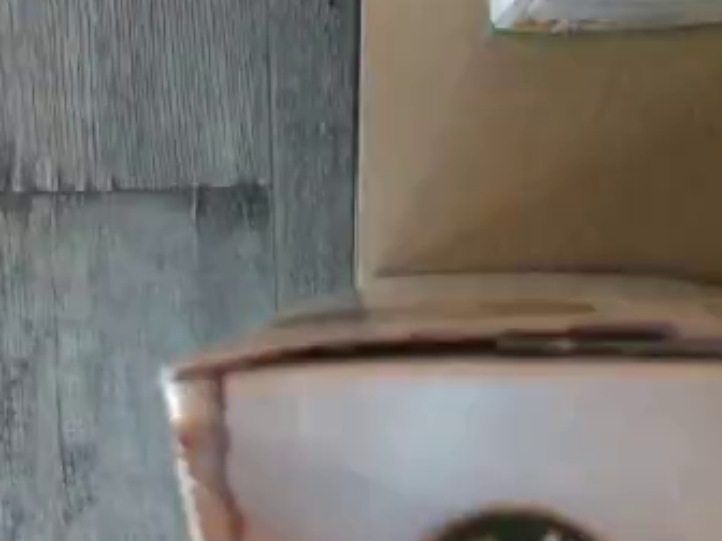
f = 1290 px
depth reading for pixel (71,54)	379 millimetres
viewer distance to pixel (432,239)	300 millimetres
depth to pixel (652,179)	301 millimetres
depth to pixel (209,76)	379 millimetres
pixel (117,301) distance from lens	379 millimetres
